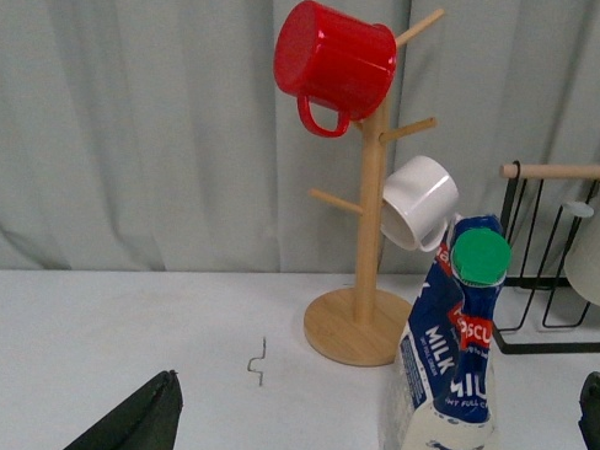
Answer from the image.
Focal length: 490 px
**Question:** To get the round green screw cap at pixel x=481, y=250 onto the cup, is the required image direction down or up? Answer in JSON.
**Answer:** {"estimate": "up"}

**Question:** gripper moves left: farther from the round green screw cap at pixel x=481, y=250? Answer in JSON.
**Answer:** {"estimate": true}

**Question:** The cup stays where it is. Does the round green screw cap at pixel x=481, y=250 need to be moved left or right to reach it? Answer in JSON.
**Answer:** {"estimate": "left"}

